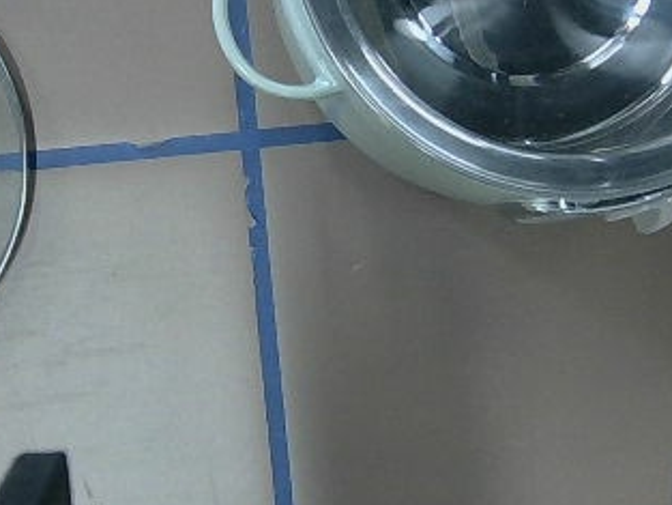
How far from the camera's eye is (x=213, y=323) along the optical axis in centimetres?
53.6

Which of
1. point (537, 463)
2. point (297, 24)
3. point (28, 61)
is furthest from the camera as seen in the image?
point (537, 463)

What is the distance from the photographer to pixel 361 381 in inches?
21.45

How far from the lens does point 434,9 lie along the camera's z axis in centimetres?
48.7

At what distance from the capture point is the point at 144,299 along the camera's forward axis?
532mm

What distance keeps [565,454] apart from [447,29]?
0.240m

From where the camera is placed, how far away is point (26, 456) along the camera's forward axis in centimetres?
13.6

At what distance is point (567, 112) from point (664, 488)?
222 mm

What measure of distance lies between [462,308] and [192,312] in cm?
14.5

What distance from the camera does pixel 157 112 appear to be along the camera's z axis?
0.524 metres

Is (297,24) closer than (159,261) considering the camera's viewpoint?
Yes

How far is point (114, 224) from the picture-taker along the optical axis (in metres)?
0.528

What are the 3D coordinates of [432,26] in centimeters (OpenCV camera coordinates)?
(4.7, -10.9, 48.7)

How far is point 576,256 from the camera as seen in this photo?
548mm

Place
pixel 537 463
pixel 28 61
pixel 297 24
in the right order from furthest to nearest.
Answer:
pixel 537 463, pixel 28 61, pixel 297 24

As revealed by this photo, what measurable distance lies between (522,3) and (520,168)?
125 millimetres

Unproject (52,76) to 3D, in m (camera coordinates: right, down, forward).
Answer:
(-0.148, -0.092, 0.519)

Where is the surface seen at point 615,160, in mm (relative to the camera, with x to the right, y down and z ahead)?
(112, -37, 408)

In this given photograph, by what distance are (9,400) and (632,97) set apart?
0.353 meters

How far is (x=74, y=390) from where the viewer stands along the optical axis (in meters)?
0.534

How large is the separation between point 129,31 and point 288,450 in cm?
23.9

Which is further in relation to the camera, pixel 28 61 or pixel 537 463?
pixel 537 463
